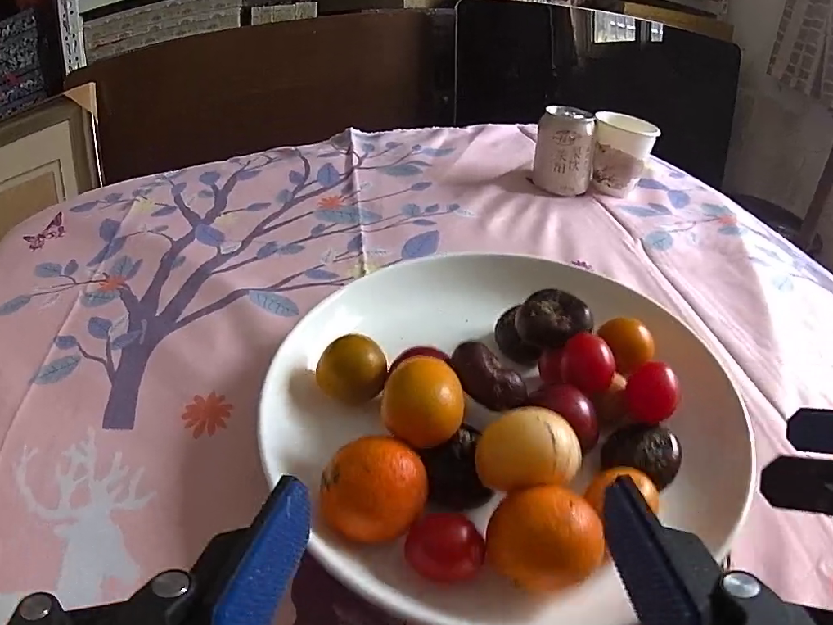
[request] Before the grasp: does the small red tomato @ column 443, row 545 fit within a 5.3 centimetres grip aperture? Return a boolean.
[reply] true
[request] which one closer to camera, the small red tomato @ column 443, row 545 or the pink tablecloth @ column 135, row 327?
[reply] the small red tomato
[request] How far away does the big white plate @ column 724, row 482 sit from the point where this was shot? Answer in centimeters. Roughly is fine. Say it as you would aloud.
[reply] twenty-two centimetres
